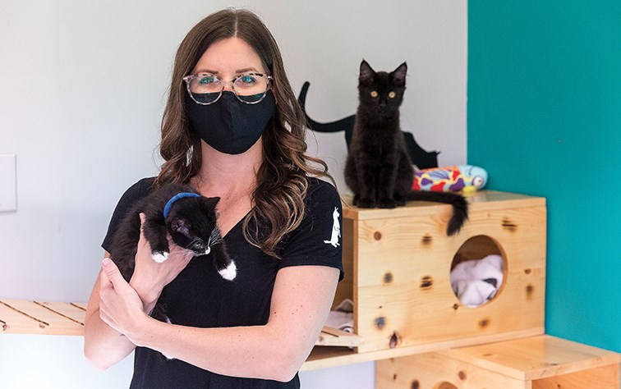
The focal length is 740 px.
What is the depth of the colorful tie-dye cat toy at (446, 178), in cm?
229.5
